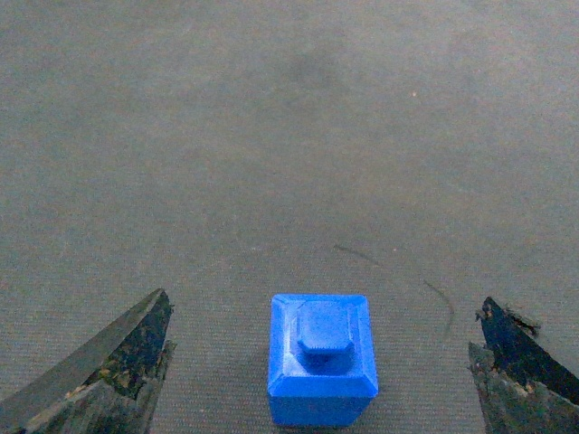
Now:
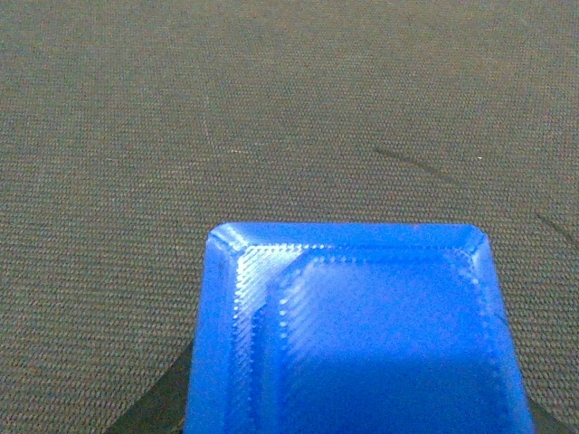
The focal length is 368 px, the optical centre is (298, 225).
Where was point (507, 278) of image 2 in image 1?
[404, 321]
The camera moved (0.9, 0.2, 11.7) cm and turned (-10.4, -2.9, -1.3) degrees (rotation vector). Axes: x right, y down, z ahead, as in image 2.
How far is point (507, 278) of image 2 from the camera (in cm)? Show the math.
Same point in image 1: (404, 321)
Lens distortion: small
With the camera's turn undone = (404, 321) rotated by (10.4, 2.9, 1.3) degrees = (419, 256)
Disparity in x = 419 - 507 = -88 px
Pixels from centre = 419 - 298 = 121 px
Depth = (focal length · move right - pixels from centre · move ahead) / disparity = (368 · 0.9 - 121 · 11.7) / (-88) = (331.2 - 1415.7) / (-88) = -1084.5 / (-88) = 12.3 cm
